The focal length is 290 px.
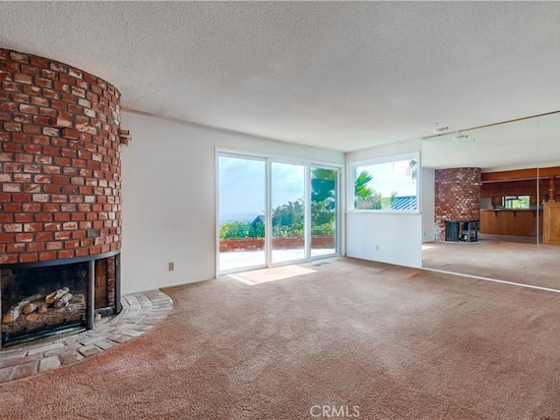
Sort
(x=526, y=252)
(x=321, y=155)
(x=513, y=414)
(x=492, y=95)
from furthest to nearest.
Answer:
(x=321, y=155) > (x=526, y=252) > (x=492, y=95) > (x=513, y=414)

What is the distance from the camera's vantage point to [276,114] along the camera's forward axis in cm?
375

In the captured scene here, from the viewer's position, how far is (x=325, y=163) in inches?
236

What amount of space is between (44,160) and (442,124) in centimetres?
469

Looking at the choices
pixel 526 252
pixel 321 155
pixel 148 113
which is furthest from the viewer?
pixel 321 155

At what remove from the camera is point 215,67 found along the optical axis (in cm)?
252

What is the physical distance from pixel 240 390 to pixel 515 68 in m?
3.30

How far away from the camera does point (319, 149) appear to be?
5.89 metres

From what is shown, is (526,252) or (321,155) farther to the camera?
(321,155)

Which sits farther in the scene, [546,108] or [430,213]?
[430,213]

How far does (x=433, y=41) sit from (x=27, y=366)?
3.62 metres

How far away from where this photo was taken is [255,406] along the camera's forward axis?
5.26 feet

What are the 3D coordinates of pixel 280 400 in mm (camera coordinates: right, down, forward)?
(7, 1080, 1648)

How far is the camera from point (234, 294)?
3.63m

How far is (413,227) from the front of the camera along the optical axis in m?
5.12

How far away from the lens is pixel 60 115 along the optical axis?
2.44 meters

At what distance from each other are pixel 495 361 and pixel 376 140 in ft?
13.0

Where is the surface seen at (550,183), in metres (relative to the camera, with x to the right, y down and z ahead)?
(3.84, -0.38, 4.04)

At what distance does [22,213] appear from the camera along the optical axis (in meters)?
2.27

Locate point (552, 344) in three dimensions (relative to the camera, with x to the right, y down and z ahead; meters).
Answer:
(2.15, 1.06, 2.25)

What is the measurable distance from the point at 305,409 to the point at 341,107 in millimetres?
3063

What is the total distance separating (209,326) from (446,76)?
3.15m

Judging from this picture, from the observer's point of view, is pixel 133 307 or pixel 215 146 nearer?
pixel 133 307
